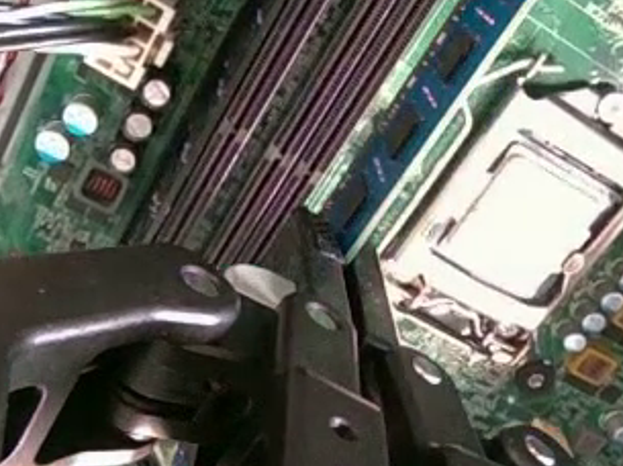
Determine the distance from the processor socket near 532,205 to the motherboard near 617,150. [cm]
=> Approximately 2.3 cm.
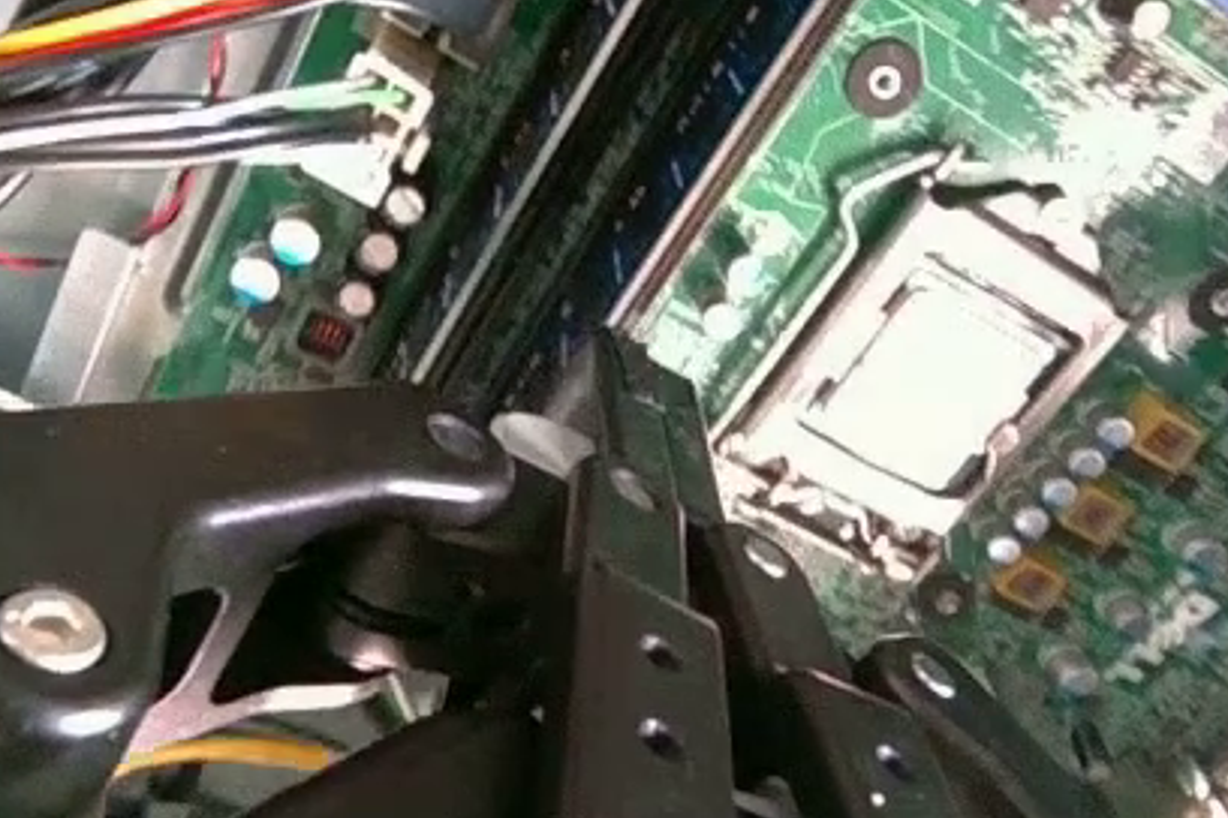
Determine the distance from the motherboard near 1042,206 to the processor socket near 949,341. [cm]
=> Approximately 2.6 cm.
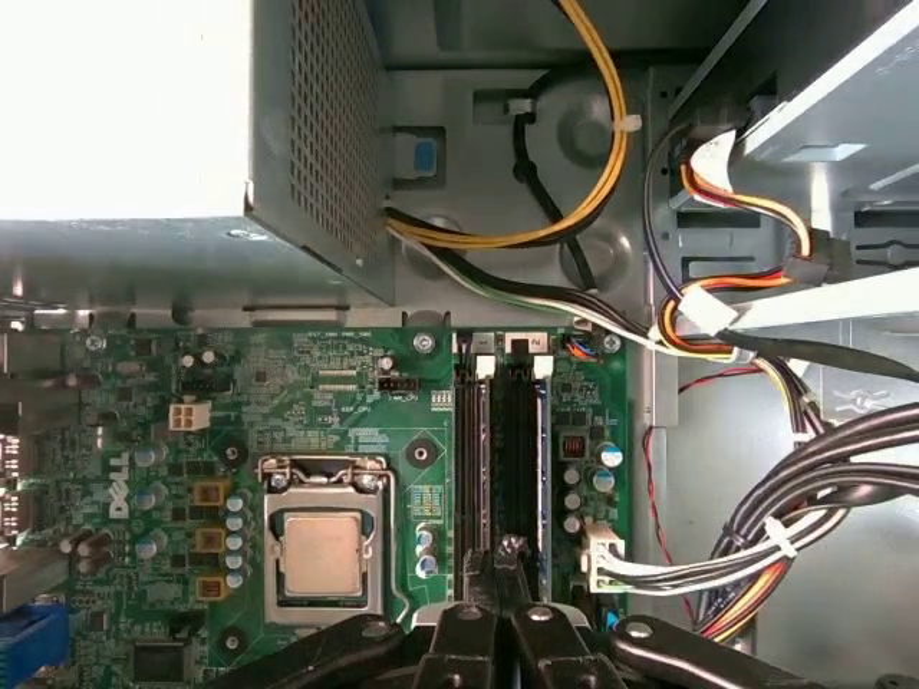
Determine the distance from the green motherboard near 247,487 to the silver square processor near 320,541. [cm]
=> Approximately 3.6 cm.
